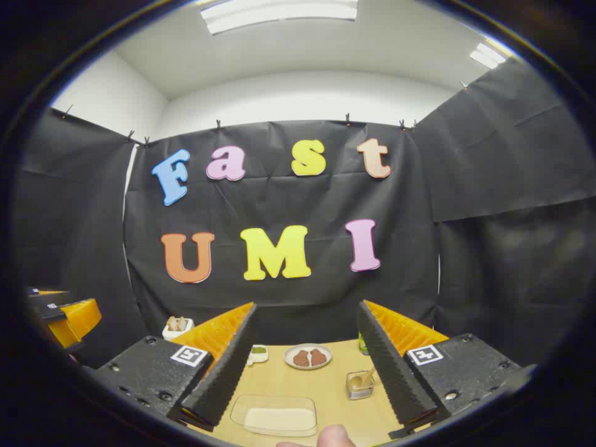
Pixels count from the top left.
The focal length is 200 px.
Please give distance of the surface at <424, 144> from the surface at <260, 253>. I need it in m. 1.276 m
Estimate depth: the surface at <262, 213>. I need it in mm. 1039 mm
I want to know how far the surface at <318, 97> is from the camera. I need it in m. 1.381 m
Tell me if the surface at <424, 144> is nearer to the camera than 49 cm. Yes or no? no
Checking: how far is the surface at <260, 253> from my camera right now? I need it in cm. 100.4 cm
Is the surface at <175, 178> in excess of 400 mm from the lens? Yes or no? yes
